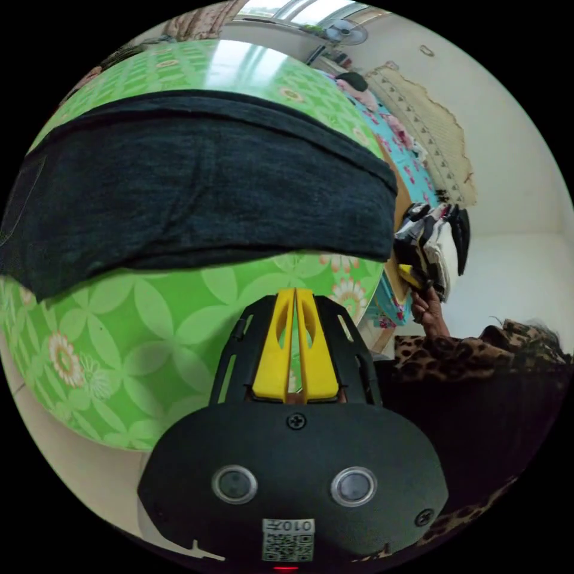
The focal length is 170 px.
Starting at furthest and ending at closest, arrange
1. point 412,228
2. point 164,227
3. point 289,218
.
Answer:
1. point 412,228
2. point 289,218
3. point 164,227

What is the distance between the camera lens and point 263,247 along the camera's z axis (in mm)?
205

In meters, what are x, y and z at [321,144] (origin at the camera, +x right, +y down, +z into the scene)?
(0.059, -0.268, 0.230)

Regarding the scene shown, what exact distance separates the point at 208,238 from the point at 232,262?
4.0cm

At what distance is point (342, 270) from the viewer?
275 mm

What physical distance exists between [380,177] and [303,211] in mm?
258

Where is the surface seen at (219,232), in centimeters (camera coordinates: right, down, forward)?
(-7.8, -6.8, 17.1)

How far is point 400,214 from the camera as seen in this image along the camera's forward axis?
3.320 ft

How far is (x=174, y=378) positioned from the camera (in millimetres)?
171

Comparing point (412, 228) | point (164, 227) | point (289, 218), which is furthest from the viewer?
point (412, 228)

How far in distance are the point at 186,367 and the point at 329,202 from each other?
31.8 cm

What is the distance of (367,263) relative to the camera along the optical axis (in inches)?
11.96

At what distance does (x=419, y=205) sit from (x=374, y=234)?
4.367 ft

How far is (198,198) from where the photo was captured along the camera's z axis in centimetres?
16.3

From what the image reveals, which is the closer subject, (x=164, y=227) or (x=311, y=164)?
(x=164, y=227)

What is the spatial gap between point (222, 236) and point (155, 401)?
238mm

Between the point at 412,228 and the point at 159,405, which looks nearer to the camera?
the point at 159,405

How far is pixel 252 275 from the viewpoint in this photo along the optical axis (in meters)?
0.208

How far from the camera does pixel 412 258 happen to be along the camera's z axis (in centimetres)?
85.5

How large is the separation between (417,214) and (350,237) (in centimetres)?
120.0

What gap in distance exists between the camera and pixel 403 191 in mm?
1048

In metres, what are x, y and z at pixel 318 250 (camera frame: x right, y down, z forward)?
(0.045, -0.065, 0.248)
